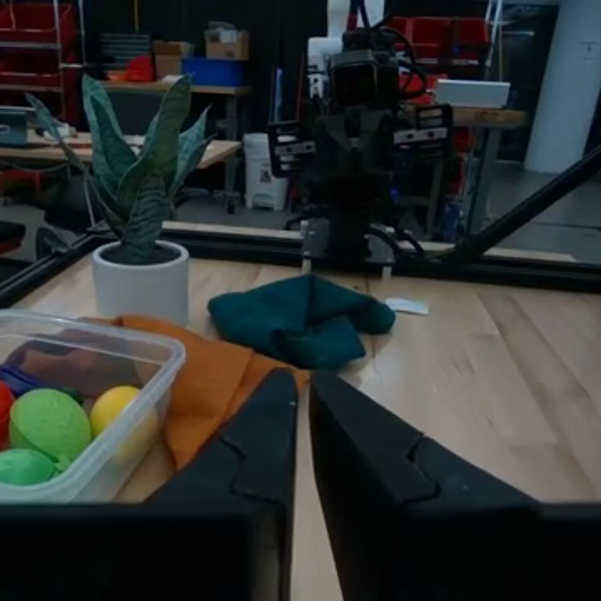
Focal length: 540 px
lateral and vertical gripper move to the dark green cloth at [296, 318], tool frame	right 3 centimetres, down 12 centimetres
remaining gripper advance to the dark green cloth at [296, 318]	36 centimetres
